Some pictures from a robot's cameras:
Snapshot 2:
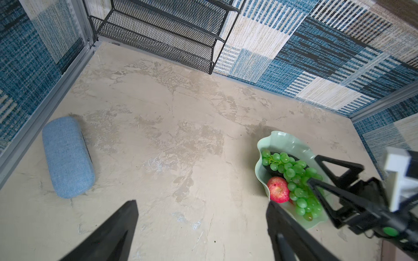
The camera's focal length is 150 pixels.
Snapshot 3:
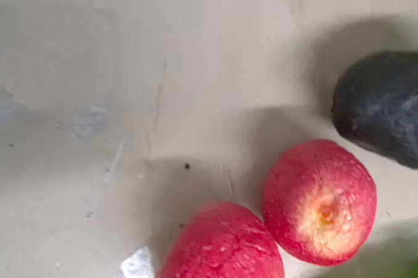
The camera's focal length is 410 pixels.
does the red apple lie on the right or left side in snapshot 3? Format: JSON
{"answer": "right"}

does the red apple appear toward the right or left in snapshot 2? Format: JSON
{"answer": "right"}

